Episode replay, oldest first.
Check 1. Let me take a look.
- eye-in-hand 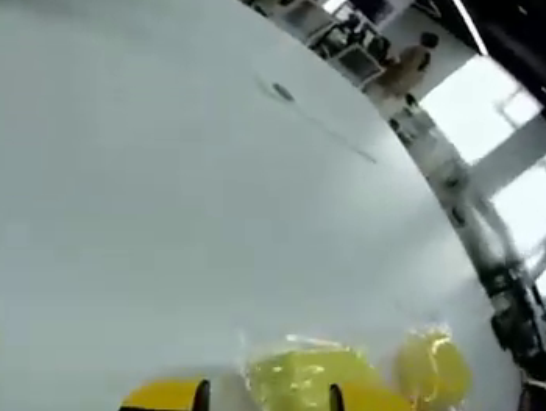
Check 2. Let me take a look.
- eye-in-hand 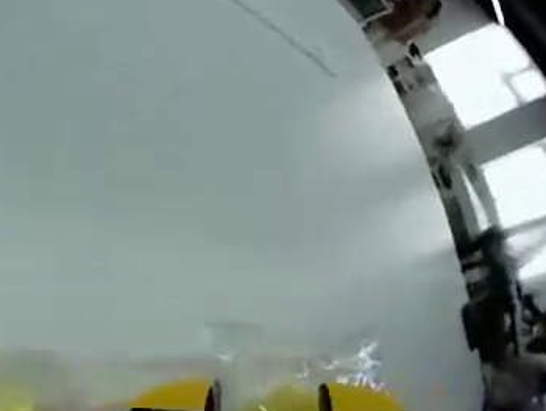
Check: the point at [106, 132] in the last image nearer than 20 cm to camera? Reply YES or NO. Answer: YES
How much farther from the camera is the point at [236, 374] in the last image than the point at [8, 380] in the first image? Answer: 6 cm
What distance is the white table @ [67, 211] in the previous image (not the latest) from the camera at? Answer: 15 cm
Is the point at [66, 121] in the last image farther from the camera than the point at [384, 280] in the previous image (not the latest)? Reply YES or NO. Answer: NO
